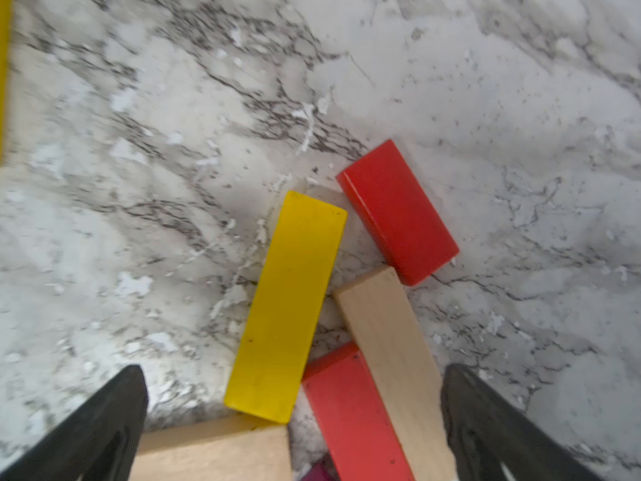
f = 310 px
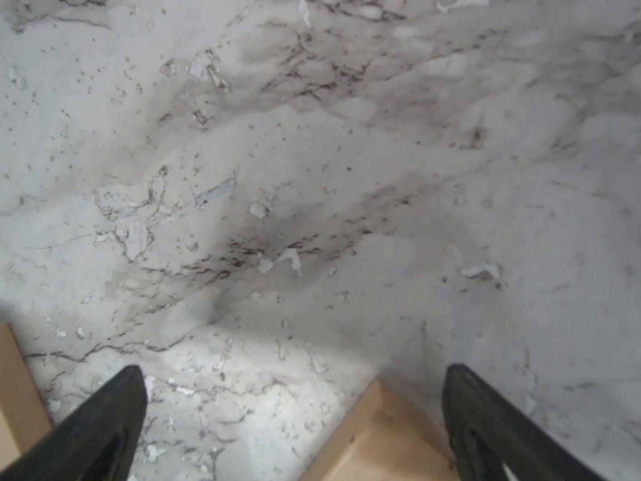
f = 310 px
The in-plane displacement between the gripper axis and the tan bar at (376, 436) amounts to 2.7 cm right and 1.2 cm down.
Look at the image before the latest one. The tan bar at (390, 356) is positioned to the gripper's right.
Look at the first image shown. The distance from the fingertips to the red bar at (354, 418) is 6.0 cm.
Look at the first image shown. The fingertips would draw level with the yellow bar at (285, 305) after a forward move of 4.2 cm.
